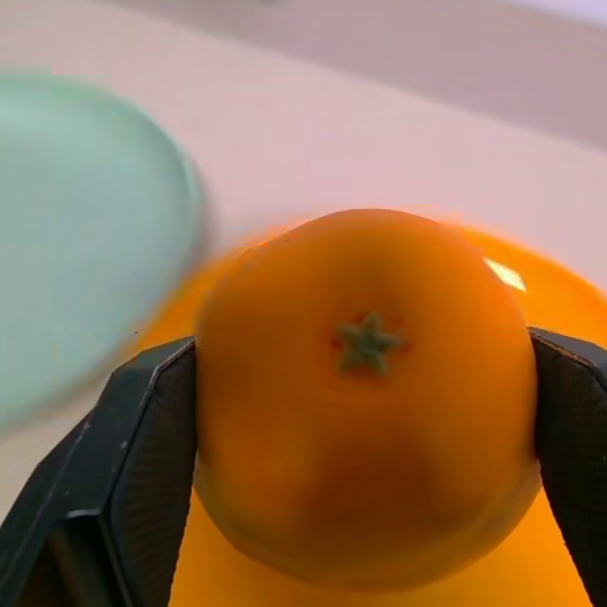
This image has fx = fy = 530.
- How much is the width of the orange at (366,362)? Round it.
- ~2 inches
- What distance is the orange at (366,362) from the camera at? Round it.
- ~3 inches
